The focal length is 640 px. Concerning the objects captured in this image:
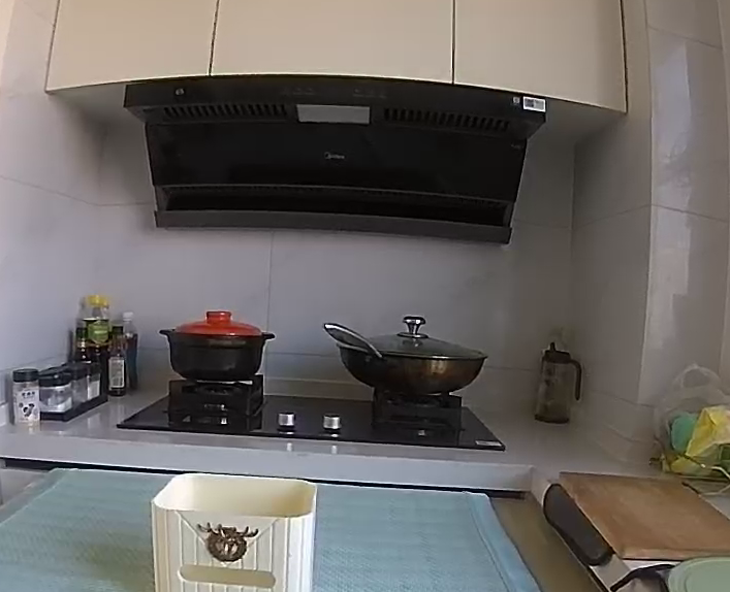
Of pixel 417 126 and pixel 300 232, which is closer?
pixel 417 126

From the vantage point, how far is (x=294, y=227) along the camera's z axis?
158.1 centimetres

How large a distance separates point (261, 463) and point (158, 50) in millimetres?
902

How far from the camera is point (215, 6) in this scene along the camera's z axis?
126.4cm

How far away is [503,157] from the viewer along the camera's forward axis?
1.460 meters

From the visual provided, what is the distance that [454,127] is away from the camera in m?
1.411

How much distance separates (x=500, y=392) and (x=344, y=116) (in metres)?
0.808

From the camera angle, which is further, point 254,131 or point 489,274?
point 489,274

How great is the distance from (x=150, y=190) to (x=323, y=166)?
49.6 centimetres

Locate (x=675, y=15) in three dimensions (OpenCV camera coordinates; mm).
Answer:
(656, -642, 1160)

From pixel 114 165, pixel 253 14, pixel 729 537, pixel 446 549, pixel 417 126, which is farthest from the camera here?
pixel 114 165

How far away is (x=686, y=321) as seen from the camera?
3.793 ft

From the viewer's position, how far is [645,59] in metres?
1.186

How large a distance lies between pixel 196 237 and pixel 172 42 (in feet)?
1.824

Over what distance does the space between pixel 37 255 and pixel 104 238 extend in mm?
348

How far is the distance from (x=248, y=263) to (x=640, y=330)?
3.195ft

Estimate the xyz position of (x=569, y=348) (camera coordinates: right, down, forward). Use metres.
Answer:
(0.523, 0.117, 1.571)

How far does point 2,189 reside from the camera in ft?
3.640

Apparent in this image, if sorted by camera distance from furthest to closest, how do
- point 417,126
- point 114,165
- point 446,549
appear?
point 114,165
point 417,126
point 446,549

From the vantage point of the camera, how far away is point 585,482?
2.947 ft

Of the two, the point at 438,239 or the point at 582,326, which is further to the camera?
the point at 438,239

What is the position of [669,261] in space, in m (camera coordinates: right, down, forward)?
(0.597, -0.096, 1.159)

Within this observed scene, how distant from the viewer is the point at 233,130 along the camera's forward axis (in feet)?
4.713
